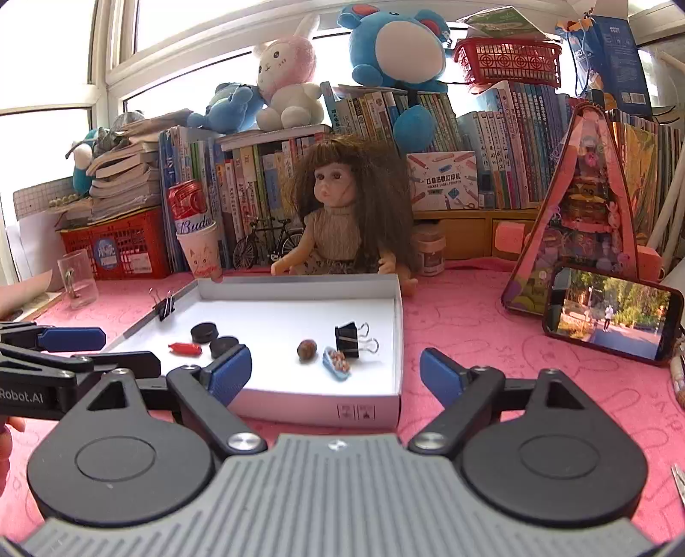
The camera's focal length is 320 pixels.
1. How far off is pixel x=311, y=408 from whoever took this picture?
A) 50 mm B) 214 mm C) 103 mm D) 443 mm
B
2. depth from camera for pixel x=365, y=190
A) 420 mm B) 198 mm C) 93 mm D) 894 mm
A
3. Measure how far pixel x=131, y=60 and pixel x=403, y=417 are from each other.
A) 1879 mm B) 1107 mm
B
4. closer one? pixel x=403, y=417 / pixel x=226, y=451
A) pixel x=403, y=417 B) pixel x=226, y=451
B
5. which one is more distant pixel x=131, y=60 or pixel x=362, y=350
A) pixel x=131, y=60 B) pixel x=362, y=350
A
6. Tell me the distance from the camera to pixel x=235, y=412.
A) 84 mm B) 231 mm C) 51 mm D) 139 mm
B
7. Next, the distance between pixel x=311, y=408 and pixel x=226, y=451.
A) 174 mm B) 89 mm
A
